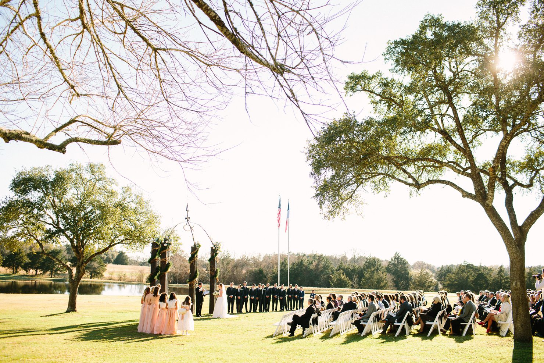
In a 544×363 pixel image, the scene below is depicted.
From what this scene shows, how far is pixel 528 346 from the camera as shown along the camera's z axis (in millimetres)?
8891

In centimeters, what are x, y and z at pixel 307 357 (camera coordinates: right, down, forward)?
(80, 398, 827)

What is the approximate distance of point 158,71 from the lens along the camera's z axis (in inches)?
168

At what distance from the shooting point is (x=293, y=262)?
52000mm

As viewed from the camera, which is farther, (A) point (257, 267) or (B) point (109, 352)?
(A) point (257, 267)

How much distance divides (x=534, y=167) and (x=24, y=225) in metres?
22.0

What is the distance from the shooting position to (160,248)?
1590 centimetres

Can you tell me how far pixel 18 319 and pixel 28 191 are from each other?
6.63 meters

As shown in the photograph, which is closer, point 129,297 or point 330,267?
point 129,297

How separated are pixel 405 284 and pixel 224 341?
42.4 m

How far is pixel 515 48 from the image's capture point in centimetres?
1042

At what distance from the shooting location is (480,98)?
1095cm

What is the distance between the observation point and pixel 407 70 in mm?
12312

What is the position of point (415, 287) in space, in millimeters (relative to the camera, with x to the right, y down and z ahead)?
(17066, 12511, 43250)

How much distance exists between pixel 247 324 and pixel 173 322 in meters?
3.63

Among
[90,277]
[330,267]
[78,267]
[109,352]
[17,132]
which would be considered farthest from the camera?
[90,277]

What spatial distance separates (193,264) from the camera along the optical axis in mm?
17641

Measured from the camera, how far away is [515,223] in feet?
33.4

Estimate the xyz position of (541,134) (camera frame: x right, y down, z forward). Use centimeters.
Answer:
(799, -139, 1080)

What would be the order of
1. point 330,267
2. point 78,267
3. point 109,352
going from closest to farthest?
point 109,352, point 78,267, point 330,267

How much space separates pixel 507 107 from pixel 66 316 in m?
19.5

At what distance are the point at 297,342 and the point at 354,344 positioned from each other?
1.57m

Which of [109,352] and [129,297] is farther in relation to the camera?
[129,297]
